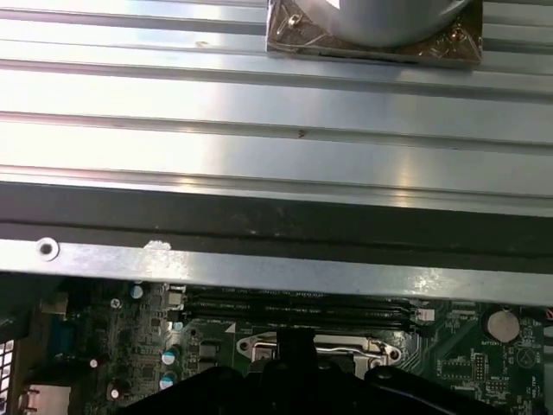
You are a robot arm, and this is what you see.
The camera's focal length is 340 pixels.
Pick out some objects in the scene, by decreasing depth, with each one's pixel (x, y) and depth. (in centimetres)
- brown square base: [459, 44], 24.8 cm
- silver round metal object: [293, 21], 24.7 cm
- silver round metal object: [394, 356], 21.4 cm
- silver round metal object: [115, 303], 21.3 cm
- green computer motherboard: [154, 337], 21.2 cm
- silver round metal object: [504, 326], 21.1 cm
- silver round metal object: [136, 291], 21.0 cm
- silver round metal object: [169, 379], 20.6 cm
- silver round metal object: [168, 358], 20.3 cm
- silver round metal object: [47, 249], 7.1 cm

